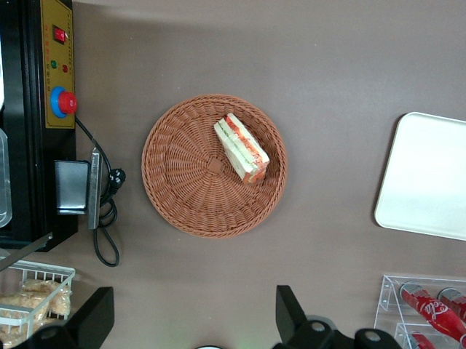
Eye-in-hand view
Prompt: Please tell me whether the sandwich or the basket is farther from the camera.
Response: Farther: the basket

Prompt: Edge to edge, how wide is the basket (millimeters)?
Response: Probably around 294 mm.

